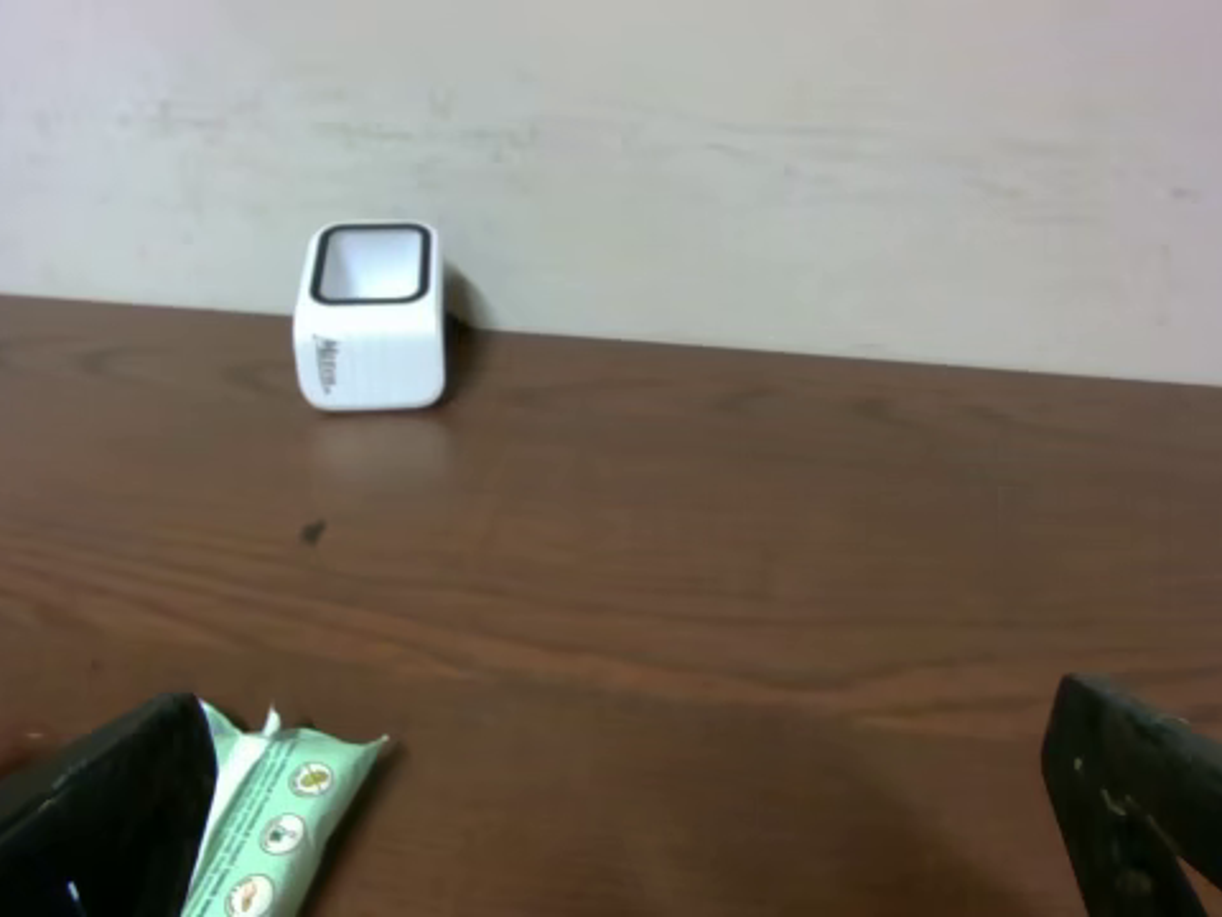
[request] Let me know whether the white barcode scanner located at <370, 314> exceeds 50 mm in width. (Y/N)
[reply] Y
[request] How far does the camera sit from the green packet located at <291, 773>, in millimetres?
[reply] Roughly 255 mm
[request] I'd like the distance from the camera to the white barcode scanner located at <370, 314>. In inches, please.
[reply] Roughly 19 in
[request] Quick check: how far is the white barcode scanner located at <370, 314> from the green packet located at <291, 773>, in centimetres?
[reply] Roughly 30 cm
